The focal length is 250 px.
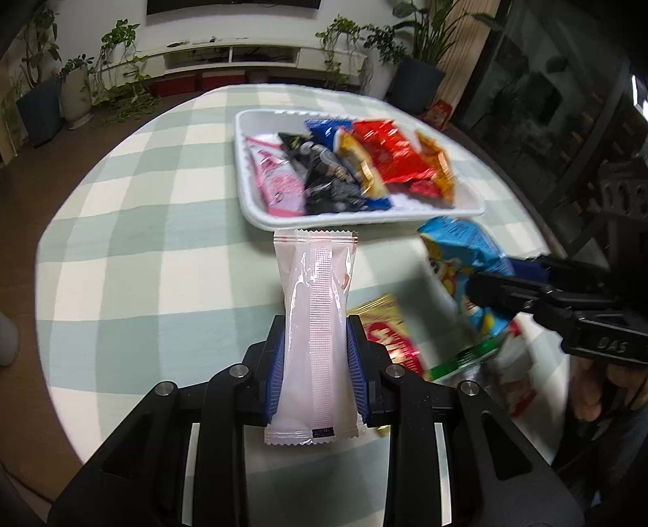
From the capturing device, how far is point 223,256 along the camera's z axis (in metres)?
0.203

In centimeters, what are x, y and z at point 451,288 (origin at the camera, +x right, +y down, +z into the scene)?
(9.5, 1.8, 15.9)

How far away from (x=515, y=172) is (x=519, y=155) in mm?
217

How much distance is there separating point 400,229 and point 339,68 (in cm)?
213.0

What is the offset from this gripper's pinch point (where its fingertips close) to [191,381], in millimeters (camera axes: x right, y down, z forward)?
(-87, 47, 13)

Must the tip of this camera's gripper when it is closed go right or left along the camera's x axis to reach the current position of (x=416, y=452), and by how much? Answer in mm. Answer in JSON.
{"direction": "right", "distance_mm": 24}

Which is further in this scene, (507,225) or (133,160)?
(507,225)

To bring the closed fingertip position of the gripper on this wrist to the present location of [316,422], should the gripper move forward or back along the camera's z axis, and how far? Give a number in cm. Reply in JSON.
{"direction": "back", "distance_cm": 3.5}

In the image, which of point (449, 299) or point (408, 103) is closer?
point (449, 299)

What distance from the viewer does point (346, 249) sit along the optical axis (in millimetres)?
132

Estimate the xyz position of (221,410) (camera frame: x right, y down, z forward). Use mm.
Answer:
(-27, 41, 58)

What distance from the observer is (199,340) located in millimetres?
161

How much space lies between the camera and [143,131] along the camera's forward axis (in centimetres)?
28.8

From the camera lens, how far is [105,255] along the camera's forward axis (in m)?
0.174

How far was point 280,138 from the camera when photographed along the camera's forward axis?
283 mm

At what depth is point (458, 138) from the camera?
210.3 cm

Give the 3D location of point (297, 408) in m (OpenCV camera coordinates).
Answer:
(-0.009, 0.064, 0.098)

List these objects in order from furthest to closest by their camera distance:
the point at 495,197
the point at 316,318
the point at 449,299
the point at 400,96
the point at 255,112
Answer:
the point at 400,96 → the point at 495,197 → the point at 255,112 → the point at 449,299 → the point at 316,318

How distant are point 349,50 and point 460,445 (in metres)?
2.368

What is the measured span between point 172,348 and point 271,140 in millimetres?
282

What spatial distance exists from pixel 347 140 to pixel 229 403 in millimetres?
275

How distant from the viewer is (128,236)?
0.624 feet

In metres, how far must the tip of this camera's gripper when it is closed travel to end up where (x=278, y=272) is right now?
0.087

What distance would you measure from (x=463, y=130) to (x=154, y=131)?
312.3cm

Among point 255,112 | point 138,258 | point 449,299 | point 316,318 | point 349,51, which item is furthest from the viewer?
point 349,51

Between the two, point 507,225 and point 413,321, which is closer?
point 413,321

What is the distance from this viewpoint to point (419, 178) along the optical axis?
0.290 meters
